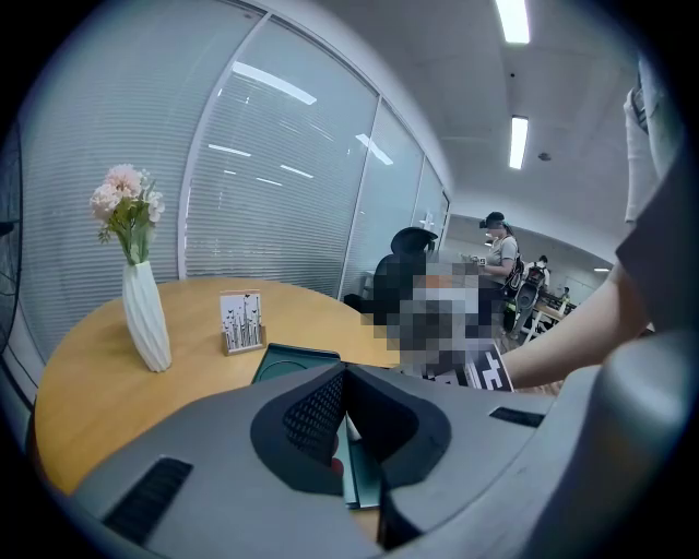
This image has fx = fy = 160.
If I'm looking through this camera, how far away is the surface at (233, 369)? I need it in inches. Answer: 11.2 in
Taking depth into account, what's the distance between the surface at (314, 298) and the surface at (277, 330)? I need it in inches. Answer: 12.3 in
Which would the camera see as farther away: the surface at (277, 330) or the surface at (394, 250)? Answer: the surface at (394, 250)
